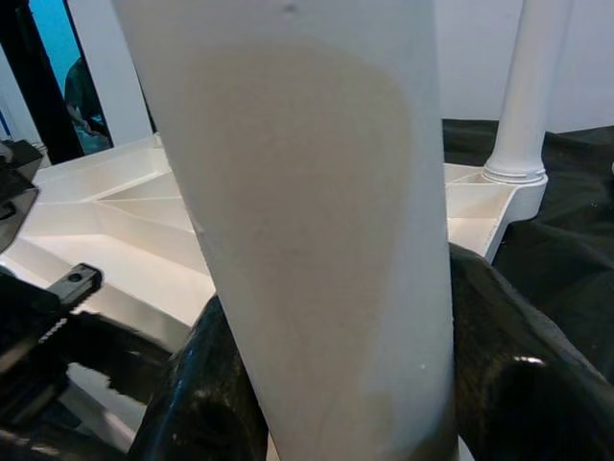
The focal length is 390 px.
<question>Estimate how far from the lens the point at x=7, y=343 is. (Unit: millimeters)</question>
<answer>Looks like 132 millimeters.</answer>
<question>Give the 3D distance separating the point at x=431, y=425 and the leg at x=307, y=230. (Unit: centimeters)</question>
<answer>roughly 3.9 centimeters</answer>
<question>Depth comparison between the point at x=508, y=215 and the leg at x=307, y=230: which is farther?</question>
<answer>The point at x=508, y=215.</answer>
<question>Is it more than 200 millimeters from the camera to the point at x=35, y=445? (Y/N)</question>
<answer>N</answer>
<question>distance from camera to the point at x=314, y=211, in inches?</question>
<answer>About 2.0 inches.</answer>
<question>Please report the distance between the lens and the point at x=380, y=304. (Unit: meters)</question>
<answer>Roughly 0.054 meters from the viewpoint.</answer>
